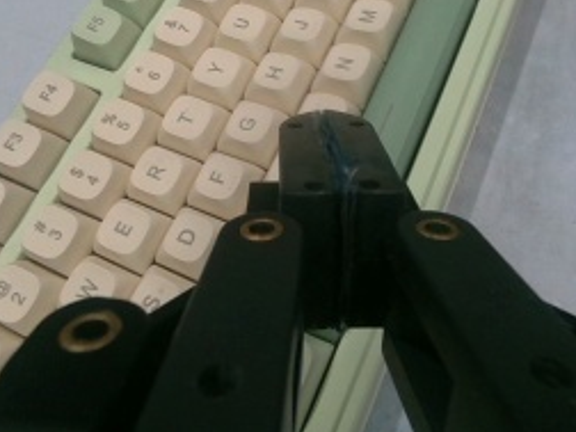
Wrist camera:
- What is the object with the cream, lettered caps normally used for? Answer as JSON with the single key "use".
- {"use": "typing text into a computer"}
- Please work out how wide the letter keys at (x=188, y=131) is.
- Maybe 17 mm.
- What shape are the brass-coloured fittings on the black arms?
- They are round rings.
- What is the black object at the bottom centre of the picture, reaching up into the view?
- It is a black gripper with its jaws together.
